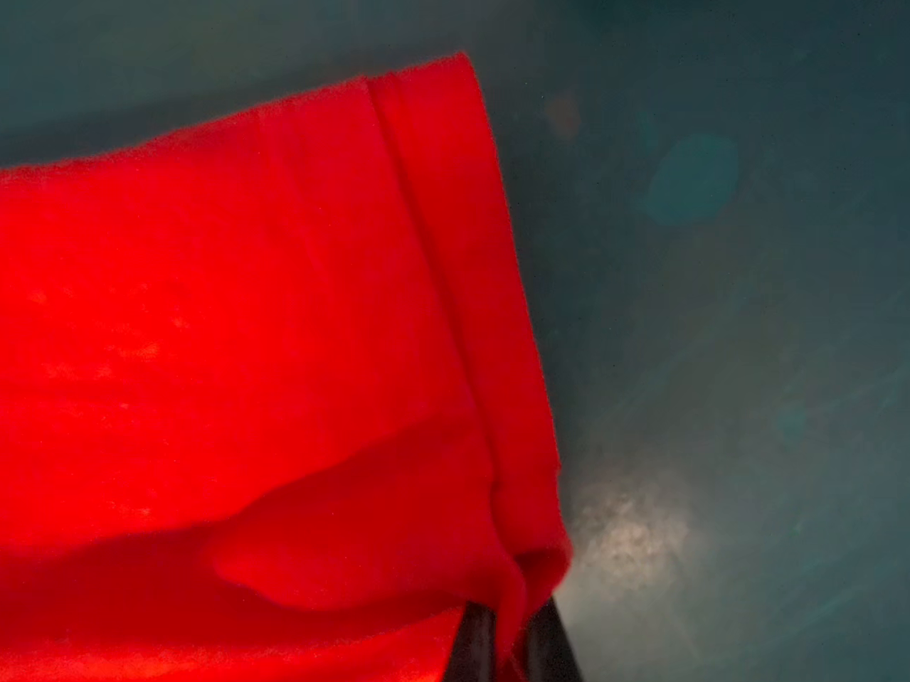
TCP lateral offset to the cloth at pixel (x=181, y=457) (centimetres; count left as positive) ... 5.9
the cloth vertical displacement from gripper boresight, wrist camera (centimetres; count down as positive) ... -2.9
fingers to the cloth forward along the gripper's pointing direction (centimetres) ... 1.6
